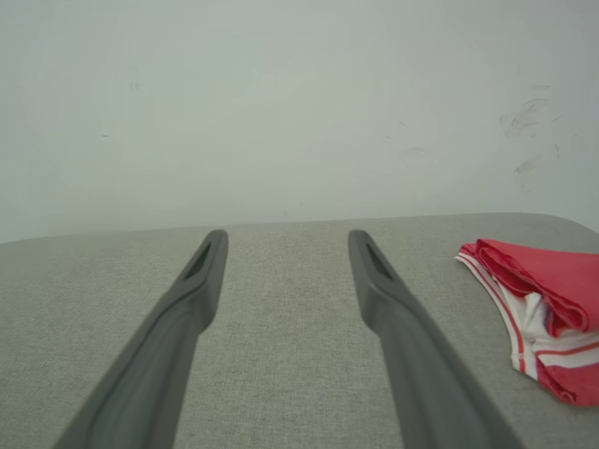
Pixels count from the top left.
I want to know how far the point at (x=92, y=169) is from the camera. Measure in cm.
About 69.7 cm.
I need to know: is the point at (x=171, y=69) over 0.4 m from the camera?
Yep.
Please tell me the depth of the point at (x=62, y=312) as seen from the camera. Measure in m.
About 0.331 m.
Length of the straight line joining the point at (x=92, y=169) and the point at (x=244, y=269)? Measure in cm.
About 56.2 cm.
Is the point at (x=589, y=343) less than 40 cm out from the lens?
Yep.
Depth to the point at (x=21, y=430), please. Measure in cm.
About 21.5 cm.
